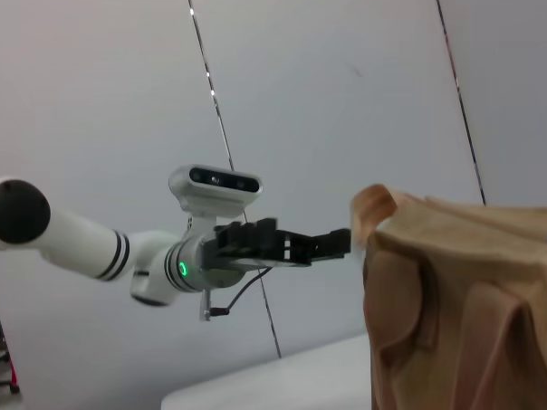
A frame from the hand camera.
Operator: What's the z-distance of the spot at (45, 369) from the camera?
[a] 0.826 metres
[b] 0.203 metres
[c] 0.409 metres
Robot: [a] 0.826 metres
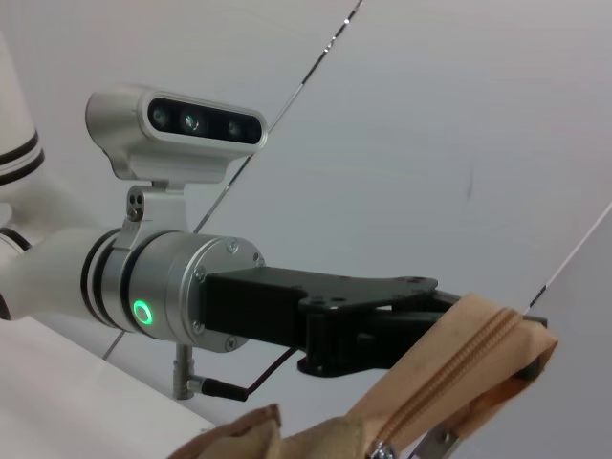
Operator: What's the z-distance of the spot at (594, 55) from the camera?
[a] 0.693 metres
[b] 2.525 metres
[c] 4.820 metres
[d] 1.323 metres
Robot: [a] 0.693 metres
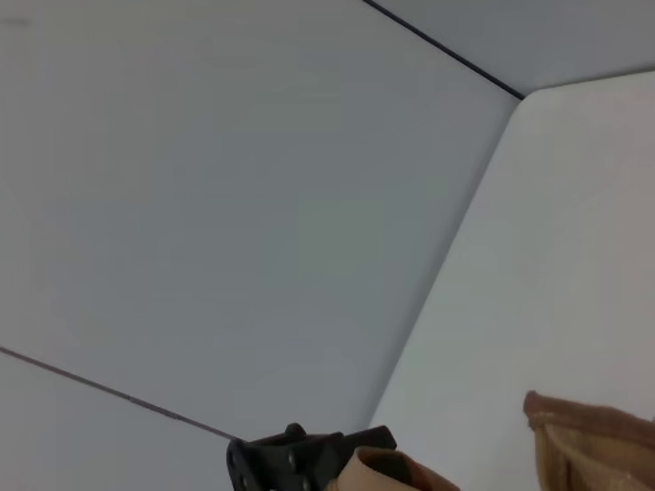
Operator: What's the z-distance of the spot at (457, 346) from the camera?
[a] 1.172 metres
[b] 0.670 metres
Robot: [b] 0.670 metres
